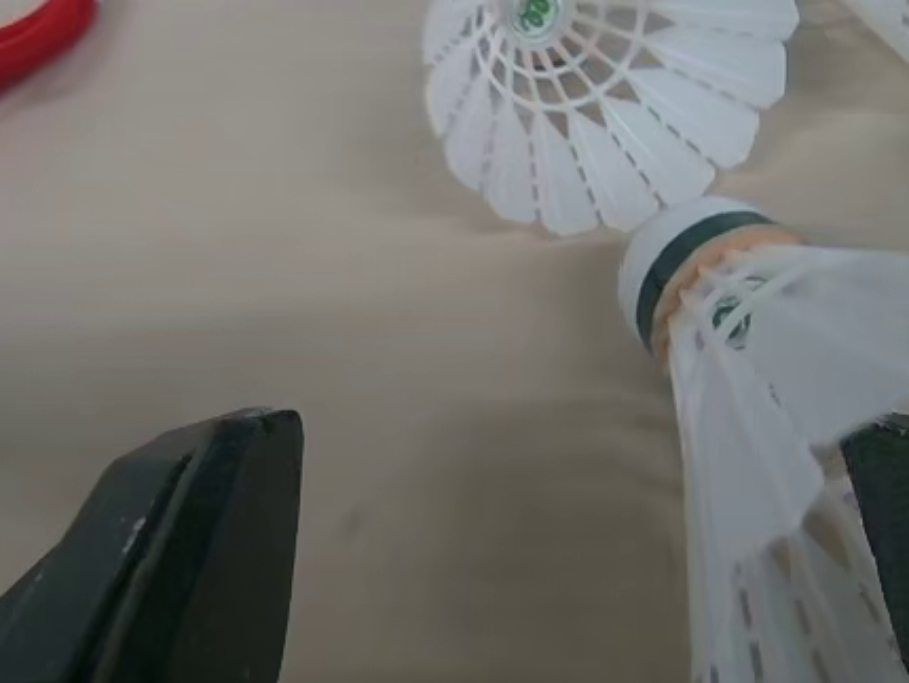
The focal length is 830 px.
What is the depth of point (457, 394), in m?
0.135
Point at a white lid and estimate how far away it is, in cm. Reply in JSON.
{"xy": [671, 223], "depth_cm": 12.8}
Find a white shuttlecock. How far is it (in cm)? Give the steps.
Pixel: (609, 22)
Edges: (423, 41), (783, 41)
Span in pixels = 783 - 423 = 360 px
Real span: about 6.4 cm
Depth = focal length * real span / span in pixels = 830 * 6.4 / 360 = 14.8 cm
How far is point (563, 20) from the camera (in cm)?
15.1
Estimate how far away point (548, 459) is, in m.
0.123
